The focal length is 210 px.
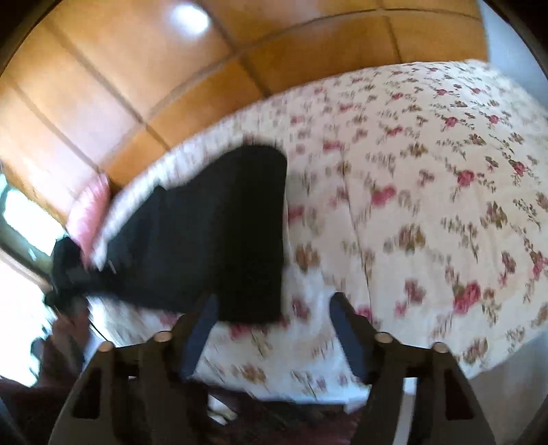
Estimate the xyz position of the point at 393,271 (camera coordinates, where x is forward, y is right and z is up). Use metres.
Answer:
(0.146, 0.096, -0.028)

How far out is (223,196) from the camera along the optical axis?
0.697 feet

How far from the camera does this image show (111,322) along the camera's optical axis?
316 mm

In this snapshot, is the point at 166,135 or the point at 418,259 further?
the point at 166,135

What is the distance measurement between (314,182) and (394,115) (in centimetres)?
17.8

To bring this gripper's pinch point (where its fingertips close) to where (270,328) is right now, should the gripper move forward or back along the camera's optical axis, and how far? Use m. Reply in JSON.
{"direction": "forward", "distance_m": 0.045}

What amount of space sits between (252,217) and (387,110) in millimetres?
270

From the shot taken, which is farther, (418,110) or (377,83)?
(377,83)

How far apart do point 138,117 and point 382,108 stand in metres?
0.69

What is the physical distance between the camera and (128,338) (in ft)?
0.88

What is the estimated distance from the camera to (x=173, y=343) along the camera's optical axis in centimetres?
6.9

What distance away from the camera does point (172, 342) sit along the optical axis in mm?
69

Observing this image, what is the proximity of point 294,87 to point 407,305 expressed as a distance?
55.3 centimetres

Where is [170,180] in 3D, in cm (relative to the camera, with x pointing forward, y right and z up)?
(46.0, -25.1, 13.9)

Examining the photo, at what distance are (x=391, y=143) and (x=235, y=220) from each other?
0.21m

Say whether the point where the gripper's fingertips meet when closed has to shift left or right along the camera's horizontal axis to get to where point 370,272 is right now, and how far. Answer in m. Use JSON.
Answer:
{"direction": "right", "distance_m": 0.077}

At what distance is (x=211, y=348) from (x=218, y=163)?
0.21 meters

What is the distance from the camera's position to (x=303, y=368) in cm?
14.5

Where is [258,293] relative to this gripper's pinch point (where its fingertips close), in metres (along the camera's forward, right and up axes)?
(0.054, -0.013, -0.014)

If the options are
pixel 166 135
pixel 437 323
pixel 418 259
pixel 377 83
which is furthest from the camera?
pixel 166 135

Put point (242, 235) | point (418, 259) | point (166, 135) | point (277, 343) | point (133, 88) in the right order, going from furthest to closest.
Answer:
point (166, 135), point (133, 88), point (242, 235), point (277, 343), point (418, 259)

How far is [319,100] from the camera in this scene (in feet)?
1.12

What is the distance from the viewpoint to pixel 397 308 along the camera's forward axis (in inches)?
5.18

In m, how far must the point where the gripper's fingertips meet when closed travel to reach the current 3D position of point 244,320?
0.07

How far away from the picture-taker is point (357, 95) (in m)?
0.30

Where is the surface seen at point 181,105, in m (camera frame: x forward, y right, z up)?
(0.497, -0.272, 0.390)

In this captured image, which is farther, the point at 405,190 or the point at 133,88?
the point at 133,88
